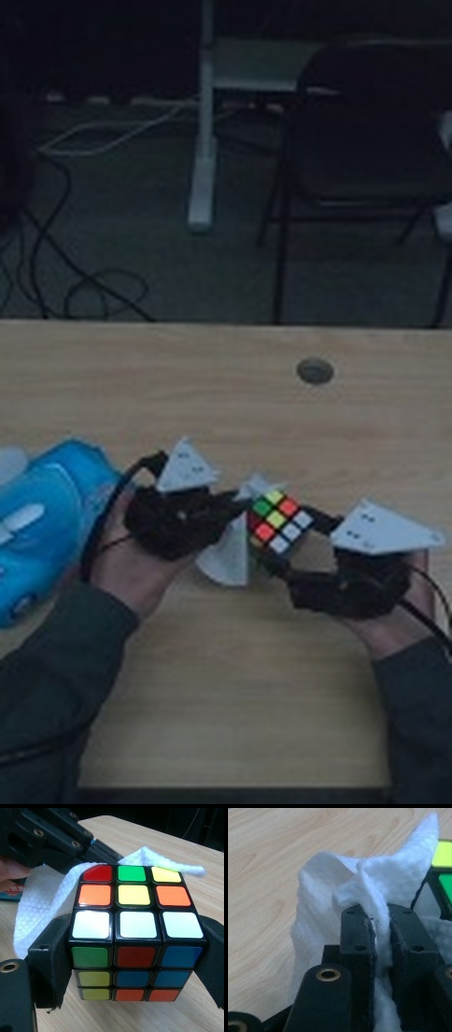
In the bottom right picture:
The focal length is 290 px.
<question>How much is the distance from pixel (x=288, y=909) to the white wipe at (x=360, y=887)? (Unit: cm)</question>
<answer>13.9 cm</answer>
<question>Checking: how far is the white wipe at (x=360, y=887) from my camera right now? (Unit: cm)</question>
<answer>10.1 cm</answer>
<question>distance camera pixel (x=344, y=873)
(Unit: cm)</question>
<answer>11.3 cm</answer>
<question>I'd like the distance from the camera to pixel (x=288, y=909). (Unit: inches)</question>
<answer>9.1 in</answer>
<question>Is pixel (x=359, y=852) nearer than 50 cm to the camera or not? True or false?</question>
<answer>true</answer>
